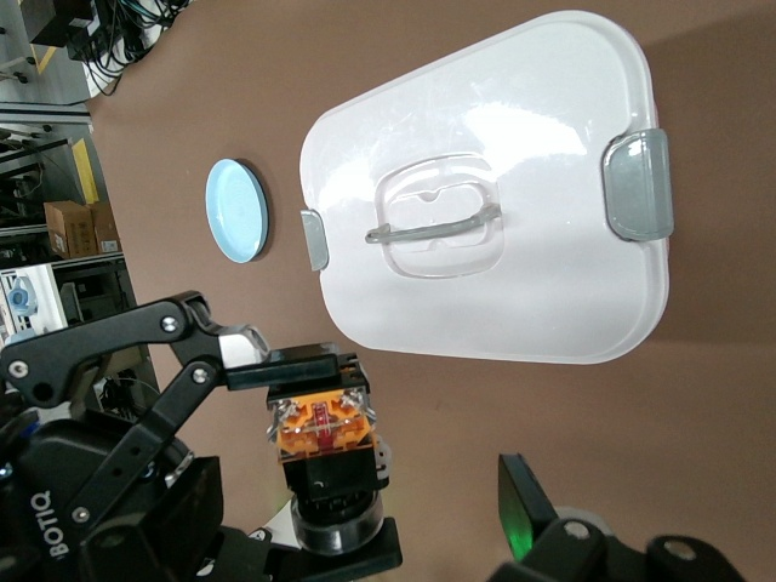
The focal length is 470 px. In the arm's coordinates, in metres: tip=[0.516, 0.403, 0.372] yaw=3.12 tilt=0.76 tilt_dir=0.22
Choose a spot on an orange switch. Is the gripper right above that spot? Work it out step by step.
Orange switch: at (319, 435)
Spot straight below the gripper: (359, 463)
Gap right in the picture ≈ -0.006 m
Gap up in the picture ≈ 0.015 m
Picture right, in the arm's axes = (cos(yaw), sin(yaw)) = (cos(3.12), sin(3.12)) = (-1.000, 0.022)
Picture up, in the arm's axes = (-sin(yaw), cos(yaw)) = (-0.022, -1.000)
Move = gap right × picture right + gap up × picture up = -0.006 × (-1.000, 0.022) + 0.015 × (-0.022, -1.000) = (0.006, -0.015) m
Target = tip + move = (0.516, 0.403) + (0.006, -0.015) = (0.522, 0.388) m
Distance to move = √(0.006² + (-0.015)²) = 0.016 m
Lined up (within 0.02 m)? 0.016 < 0.02, so yes
